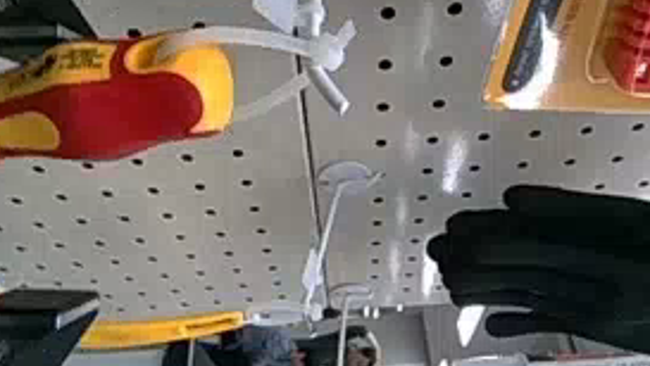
distance camera pixel column 544, row 215
A. 50.3 cm
B. 24.7 cm
B
Tell me if pixel column 467, row 248 is farther away than pixel column 605, row 67.
A. No
B. Yes
B
Tell me: pixel column 125, row 207 or pixel column 334, row 245, which is nearer the camera?
A. pixel column 125, row 207
B. pixel column 334, row 245
A
From the camera, how far is pixel column 129, row 191?
A. 63.1 cm
B. 124.3 cm
C. 32.1 cm
D. 16.3 cm
C
Check whether the distance from the camera to pixel column 417, row 29 is below 50 cm.
A. No
B. Yes
B
Pixel column 334, row 245 from pixel column 467, row 248, distance?
A. 29.1 cm
B. 57.2 cm
C. 14.8 cm
D. 7.5 cm
C
